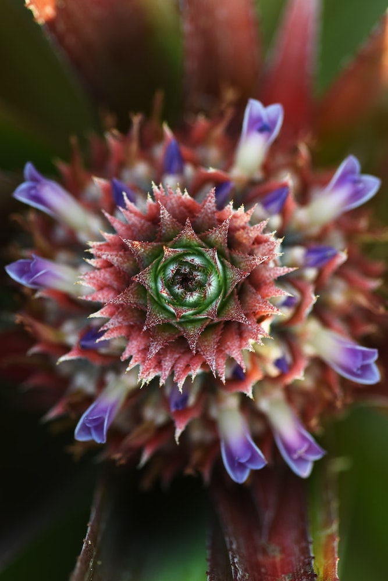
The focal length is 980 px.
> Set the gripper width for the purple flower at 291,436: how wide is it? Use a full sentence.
A grasp on the purple flower at 291,436 requires a jaw opening of about 0.7 centimetres.
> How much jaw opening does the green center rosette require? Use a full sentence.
The green center rosette is approximately 1.5 centimetres in width.
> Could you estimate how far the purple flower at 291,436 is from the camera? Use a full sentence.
From the lens, the purple flower at 291,436 is about 21.1 centimetres away.
